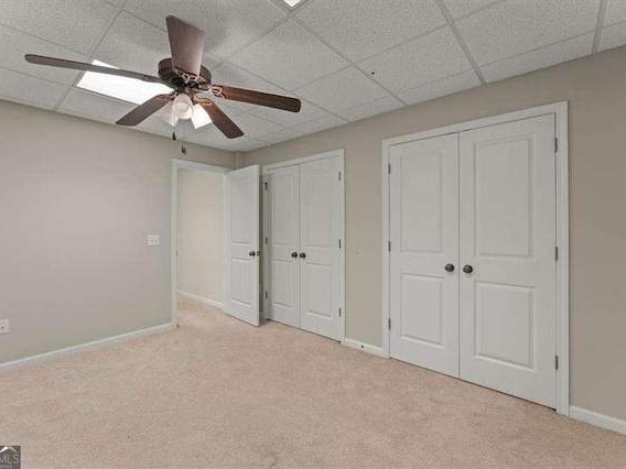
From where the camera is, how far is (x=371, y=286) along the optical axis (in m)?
3.16

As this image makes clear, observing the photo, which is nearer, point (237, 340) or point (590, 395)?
point (590, 395)

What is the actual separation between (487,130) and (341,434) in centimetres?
236

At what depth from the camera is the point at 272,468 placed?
1.62 m

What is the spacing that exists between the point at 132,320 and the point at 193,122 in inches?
88.4

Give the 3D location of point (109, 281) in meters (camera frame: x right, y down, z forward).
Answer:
(-2.15, 0.50, 3.28)

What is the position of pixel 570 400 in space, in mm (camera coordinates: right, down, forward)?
(1675, 1082, 2121)

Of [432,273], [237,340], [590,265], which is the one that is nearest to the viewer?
[590,265]

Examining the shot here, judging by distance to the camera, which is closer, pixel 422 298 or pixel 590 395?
pixel 590 395

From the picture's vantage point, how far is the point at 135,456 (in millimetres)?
1674

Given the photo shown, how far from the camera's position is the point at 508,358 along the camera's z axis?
237cm

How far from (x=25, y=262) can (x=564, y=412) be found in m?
4.34

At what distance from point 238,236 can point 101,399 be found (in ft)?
7.79

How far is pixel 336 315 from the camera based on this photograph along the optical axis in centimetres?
346

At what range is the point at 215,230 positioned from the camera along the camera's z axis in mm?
4848

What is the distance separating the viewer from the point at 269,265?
4.21 metres

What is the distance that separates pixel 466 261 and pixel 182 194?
15.2 feet

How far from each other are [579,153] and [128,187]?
3.96m

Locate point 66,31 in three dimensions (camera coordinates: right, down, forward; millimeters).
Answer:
(-1359, -1120, 1704)

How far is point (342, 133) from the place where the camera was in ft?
11.0

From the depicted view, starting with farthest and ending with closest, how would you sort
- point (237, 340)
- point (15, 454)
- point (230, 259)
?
1. point (230, 259)
2. point (237, 340)
3. point (15, 454)

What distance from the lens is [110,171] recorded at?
327 centimetres
